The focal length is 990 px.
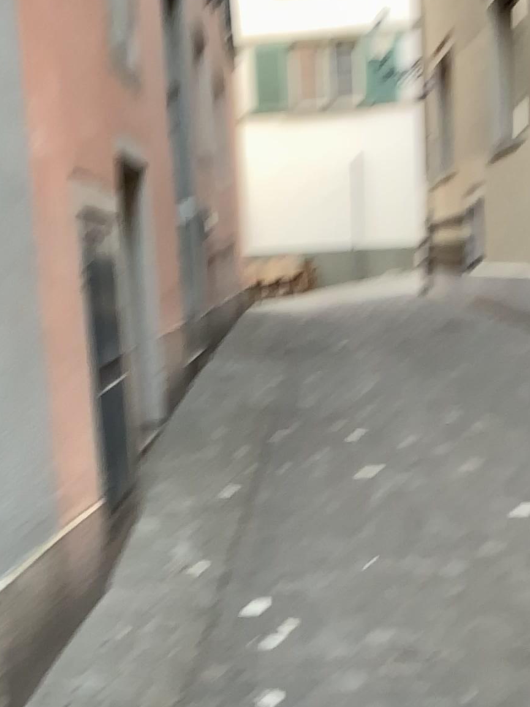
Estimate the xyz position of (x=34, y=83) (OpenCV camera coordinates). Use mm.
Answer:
(-695, -811, 3044)

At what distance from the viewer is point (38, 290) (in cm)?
304

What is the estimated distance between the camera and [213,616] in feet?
11.1

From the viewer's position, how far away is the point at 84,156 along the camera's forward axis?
3.78 metres

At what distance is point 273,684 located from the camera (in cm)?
287

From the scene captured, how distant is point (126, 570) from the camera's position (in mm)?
3749

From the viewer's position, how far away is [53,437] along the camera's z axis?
122 inches

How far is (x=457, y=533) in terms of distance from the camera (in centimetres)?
404

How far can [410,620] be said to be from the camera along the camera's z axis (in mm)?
3245

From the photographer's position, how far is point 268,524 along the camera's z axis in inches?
171

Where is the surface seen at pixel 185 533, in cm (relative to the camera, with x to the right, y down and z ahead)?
(-34, 78, 421)
